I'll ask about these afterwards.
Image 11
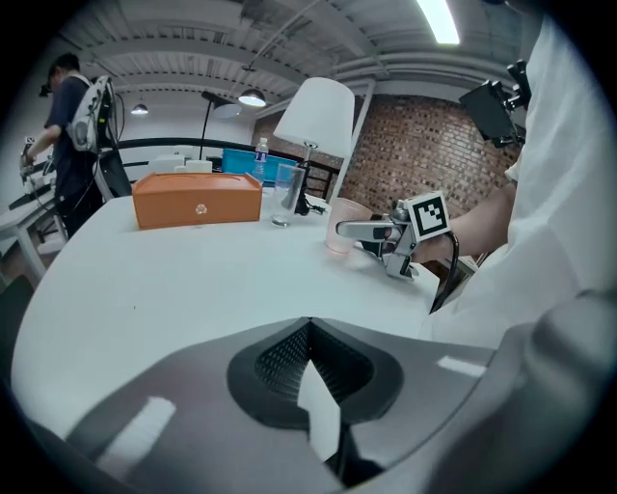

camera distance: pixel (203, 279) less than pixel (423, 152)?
Yes
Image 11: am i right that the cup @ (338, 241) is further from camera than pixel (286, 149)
No
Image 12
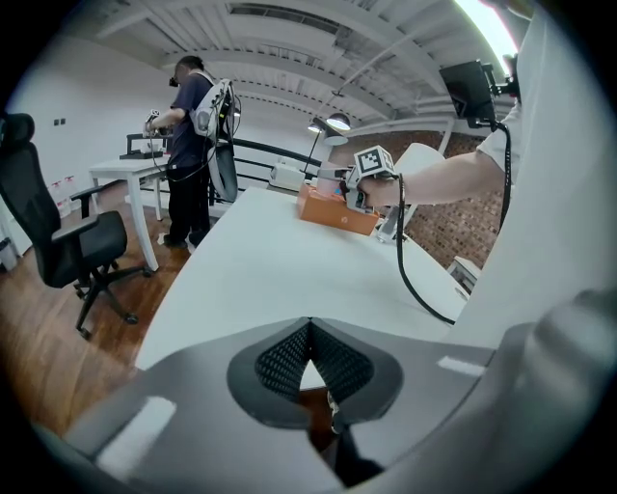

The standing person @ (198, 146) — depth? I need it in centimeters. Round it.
71
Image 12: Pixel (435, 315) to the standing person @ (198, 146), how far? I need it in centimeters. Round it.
137
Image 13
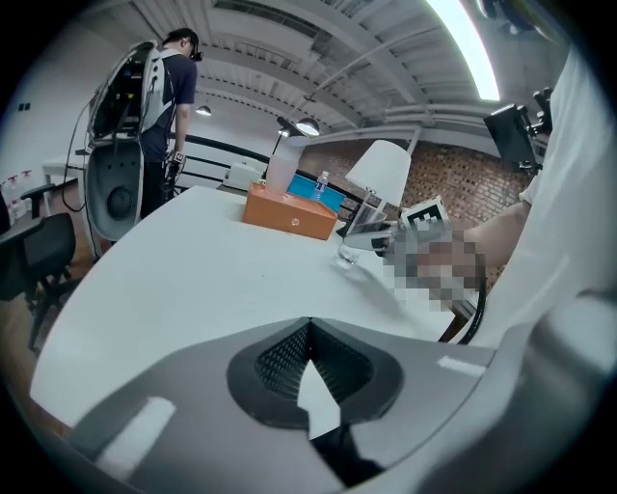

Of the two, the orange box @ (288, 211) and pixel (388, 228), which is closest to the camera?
pixel (388, 228)
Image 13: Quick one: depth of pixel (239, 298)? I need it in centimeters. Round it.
15
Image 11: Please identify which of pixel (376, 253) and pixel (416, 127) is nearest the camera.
pixel (376, 253)
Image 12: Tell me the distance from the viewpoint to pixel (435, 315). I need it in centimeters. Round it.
22
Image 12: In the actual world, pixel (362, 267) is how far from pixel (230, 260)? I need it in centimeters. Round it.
24
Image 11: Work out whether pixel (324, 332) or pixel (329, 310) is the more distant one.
pixel (329, 310)
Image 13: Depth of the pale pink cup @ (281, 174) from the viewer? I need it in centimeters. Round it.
35
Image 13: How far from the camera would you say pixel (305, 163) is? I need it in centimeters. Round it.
534
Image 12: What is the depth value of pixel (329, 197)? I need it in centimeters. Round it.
43
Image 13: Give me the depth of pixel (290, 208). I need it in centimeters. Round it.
34
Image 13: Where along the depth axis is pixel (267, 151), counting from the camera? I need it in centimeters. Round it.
449
